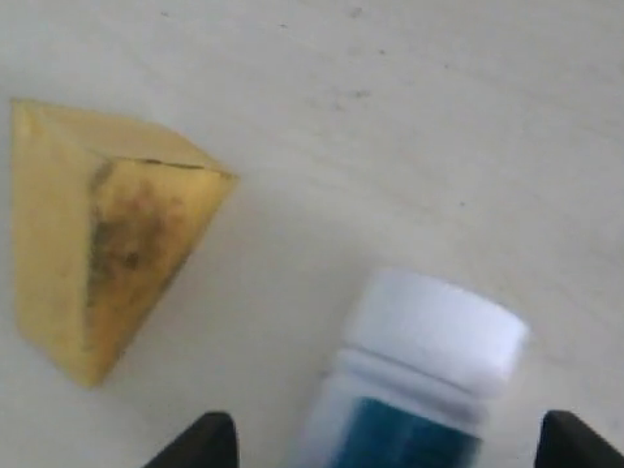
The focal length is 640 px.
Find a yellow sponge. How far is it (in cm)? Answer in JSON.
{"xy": [115, 196], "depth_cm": 16.0}
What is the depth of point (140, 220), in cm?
16.9
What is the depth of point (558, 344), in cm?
15.3
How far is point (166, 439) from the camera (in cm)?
17.3
